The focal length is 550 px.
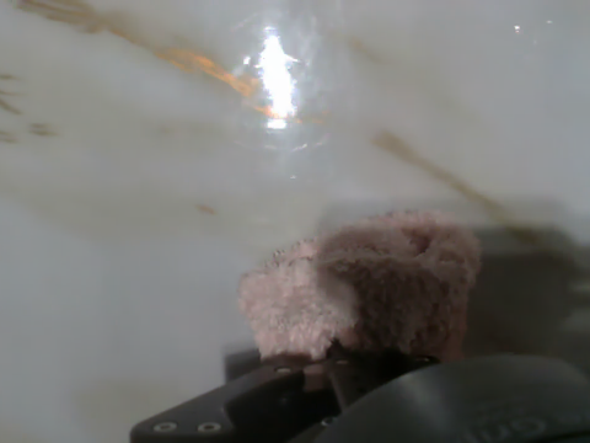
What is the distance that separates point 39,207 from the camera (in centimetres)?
22.0

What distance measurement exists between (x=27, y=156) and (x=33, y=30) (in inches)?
1.93

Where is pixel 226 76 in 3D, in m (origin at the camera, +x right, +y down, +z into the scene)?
(-0.026, -0.056, 0.214)

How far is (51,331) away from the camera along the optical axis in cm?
22.5

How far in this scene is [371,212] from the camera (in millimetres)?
218

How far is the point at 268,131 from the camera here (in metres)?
0.216

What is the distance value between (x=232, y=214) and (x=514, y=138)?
111 mm

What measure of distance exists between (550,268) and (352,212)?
0.079m

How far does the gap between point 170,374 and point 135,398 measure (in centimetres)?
1.8

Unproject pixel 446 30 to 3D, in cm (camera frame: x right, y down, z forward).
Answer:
(5.6, -7.1, 21.1)

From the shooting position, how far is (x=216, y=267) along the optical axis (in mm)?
221

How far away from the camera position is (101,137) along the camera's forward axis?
217 millimetres

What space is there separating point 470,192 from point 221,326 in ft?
0.363

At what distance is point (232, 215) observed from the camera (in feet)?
0.719

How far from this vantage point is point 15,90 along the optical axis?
0.215 metres

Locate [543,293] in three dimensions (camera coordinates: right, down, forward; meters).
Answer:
(0.096, 0.028, 0.221)

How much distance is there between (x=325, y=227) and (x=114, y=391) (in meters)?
0.111

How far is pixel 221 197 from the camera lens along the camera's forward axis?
0.717 feet
